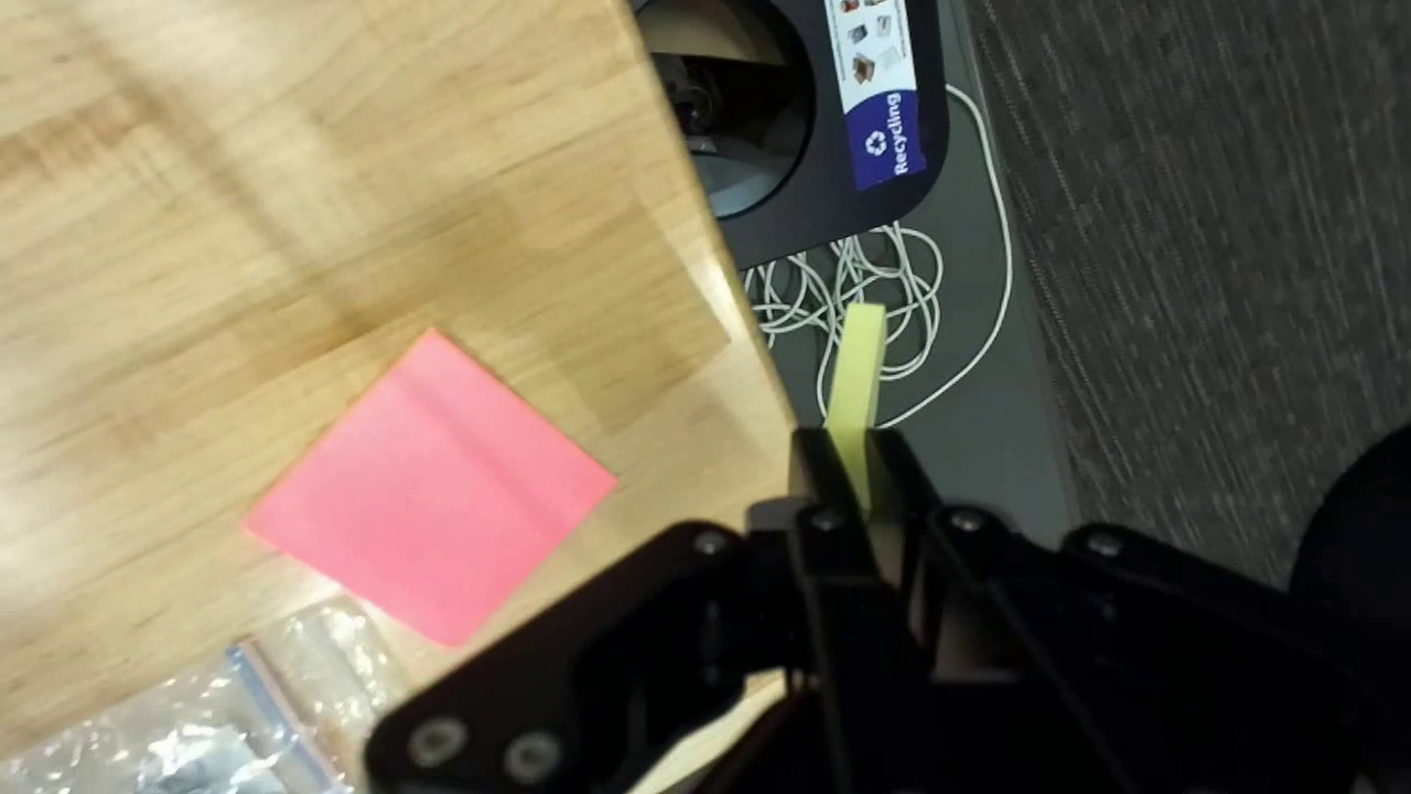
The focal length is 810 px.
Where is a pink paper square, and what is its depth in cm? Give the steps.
Location: (430, 490)
Opposite edges: (346, 588), (524, 402)
Size in the image = √((524 - 346)² + (588 - 402)²) = 257 px
Real size ≈ 7.8 cm
Distance = focal length × real size / size in the image = 810 × 7.8 / 257 = 24.6 cm
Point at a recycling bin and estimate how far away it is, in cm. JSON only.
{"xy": [805, 227], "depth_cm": 76.0}
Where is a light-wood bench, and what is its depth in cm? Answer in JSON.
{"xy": [529, 142], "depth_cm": 22.4}
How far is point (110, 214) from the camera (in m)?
0.198
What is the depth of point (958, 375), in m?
1.523
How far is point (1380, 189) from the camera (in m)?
1.709
